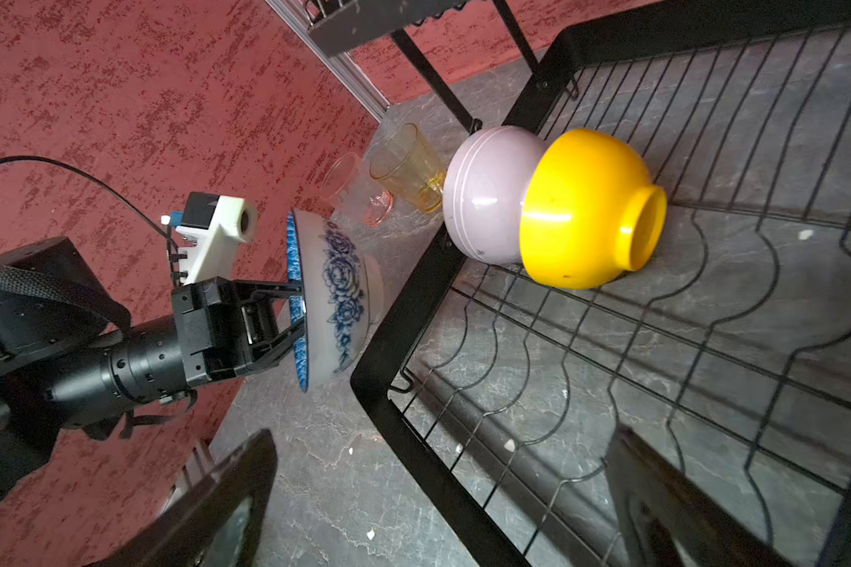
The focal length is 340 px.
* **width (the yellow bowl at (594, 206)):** 95 mm.
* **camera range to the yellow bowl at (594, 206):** 201 mm.
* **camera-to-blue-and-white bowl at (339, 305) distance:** 210 mm.
